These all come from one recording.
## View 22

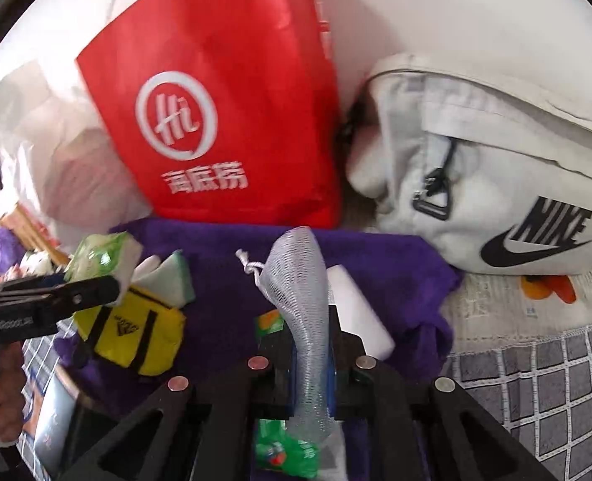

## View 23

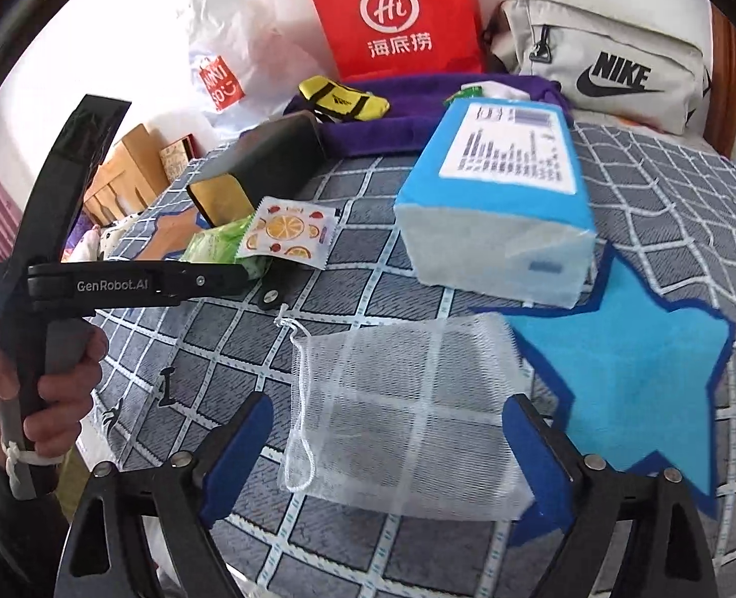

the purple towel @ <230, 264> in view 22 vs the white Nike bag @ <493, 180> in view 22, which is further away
the purple towel
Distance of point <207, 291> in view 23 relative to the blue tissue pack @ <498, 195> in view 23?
15.5 centimeters
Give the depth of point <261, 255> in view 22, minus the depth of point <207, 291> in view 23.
8.7 centimeters
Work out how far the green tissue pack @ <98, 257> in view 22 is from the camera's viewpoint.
15.7 centimeters
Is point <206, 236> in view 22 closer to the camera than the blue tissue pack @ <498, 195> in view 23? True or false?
false
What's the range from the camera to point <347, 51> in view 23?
37.3 centimeters
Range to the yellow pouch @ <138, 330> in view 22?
18.6 centimeters
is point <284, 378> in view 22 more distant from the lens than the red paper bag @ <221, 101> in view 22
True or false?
false
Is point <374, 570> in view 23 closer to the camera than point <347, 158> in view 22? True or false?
true
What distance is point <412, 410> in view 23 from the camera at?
12.7 centimeters
